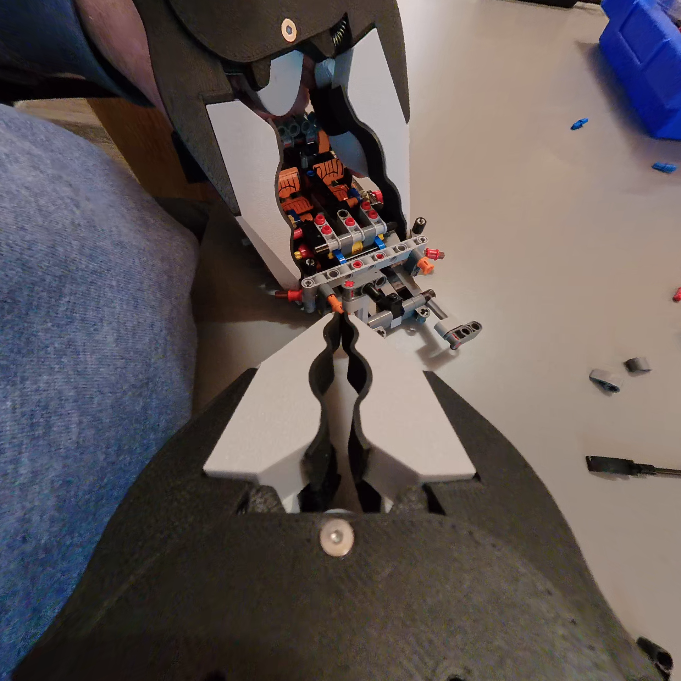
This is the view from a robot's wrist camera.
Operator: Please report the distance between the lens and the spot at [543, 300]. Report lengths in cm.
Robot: 19.7cm.
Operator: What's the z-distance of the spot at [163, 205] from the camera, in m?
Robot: 0.213m.
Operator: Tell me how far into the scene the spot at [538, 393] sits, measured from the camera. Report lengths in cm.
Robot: 17.0cm.
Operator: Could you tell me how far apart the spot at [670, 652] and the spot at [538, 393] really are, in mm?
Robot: 118mm.
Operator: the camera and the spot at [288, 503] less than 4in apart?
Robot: Yes.
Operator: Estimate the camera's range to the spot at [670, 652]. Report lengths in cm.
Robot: 12.6cm.
